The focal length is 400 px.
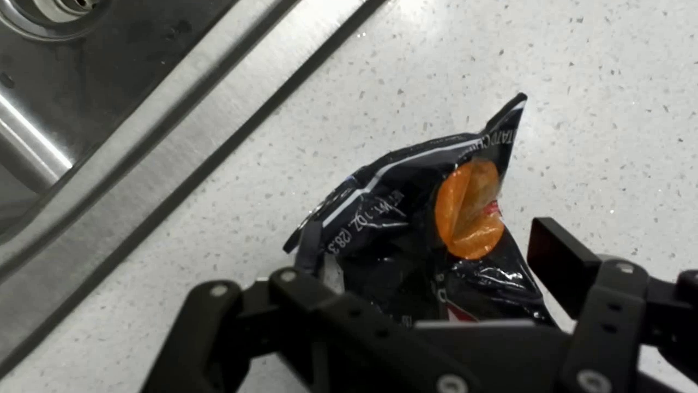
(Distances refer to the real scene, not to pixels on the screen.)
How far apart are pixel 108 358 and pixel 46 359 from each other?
33 mm

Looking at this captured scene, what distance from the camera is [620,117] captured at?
0.203 m

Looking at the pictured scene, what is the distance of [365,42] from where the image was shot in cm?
19.8

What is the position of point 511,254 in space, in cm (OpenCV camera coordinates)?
(6.6, 2.6, 16.7)

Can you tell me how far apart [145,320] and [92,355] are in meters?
0.035

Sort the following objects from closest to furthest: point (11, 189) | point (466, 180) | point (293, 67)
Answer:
point (466, 180) < point (293, 67) < point (11, 189)

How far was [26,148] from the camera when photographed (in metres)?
0.307

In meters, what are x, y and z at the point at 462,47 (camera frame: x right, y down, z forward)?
(0.055, -0.072, 0.198)

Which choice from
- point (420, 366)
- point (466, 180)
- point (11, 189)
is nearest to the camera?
point (420, 366)

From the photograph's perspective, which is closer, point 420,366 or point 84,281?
point 420,366

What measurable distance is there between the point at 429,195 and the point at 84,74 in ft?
1.023

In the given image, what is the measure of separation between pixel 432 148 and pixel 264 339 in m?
0.094

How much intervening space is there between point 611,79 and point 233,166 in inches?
7.73

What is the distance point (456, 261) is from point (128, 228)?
0.163 metres

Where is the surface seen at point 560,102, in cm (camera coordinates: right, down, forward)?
(10.5, -4.5, 20.2)

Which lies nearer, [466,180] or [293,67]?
[466,180]

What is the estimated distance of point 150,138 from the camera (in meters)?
0.202

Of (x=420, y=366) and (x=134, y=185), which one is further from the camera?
(x=134, y=185)

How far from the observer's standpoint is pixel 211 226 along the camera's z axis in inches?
8.15

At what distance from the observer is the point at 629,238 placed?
21.0cm

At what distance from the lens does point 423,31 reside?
7.77 inches

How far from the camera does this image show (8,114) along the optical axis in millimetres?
312

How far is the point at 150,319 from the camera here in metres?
0.213
